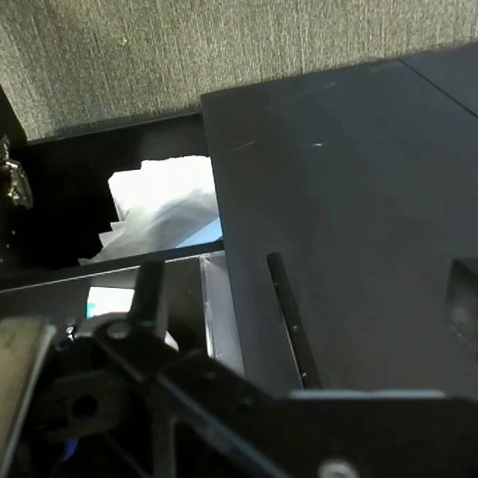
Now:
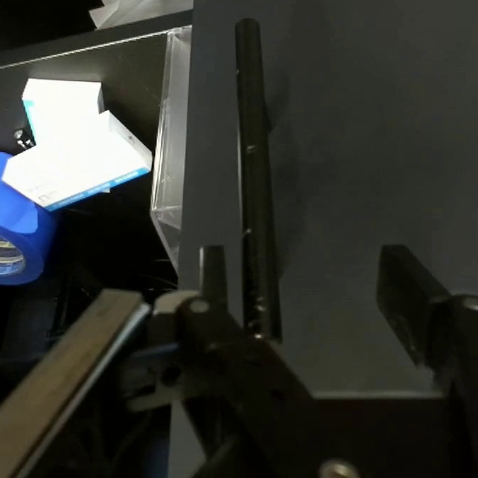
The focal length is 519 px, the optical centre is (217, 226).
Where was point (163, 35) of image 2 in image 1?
[196, 258]
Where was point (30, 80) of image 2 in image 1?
[92, 288]
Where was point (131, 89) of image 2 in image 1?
[174, 294]
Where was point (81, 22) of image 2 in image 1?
[90, 242]
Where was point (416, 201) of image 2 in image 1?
[394, 361]
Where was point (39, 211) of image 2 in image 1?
hidden
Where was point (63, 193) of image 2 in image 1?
hidden
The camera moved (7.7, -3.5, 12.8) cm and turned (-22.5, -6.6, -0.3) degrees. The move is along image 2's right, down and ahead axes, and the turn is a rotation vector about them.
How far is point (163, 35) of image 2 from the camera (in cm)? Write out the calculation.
Match in image 1: (196, 258)
Lens distortion: small
Without the rotation = (196, 258) rotated by (22.5, 6.6, 0.3) degrees = (258, 47)
Parallax in x = 258 - 163 = 95 px
Pixels from centre = 258 - 217 = 41 px
Depth = (focal length * move right - pixels from centre * move ahead) / parallax = (519 * 7.7 - 41 * 12.8) / 95 = (3996.3 - 524.8) / 95 = 3471.5 / 95 = 36.5 cm
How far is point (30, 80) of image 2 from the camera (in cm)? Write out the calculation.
Match in image 1: (92, 288)
Lens distortion: small
Without the rotation = (92, 288) rotated by (22.5, 6.6, 0.3) degrees = (152, 80)
Parallax in x = 152 - 30 = 122 px
Pixels from centre = 152 - 217 = -65 px
Depth = (focal length * move right - pixels from centre * move ahead) / parallax = (519 * 7.7 - (-65) * 12.8) / 122 = (3996.3 - (-832)) / 122 = 4828.3 / 122 = 39.6 cm
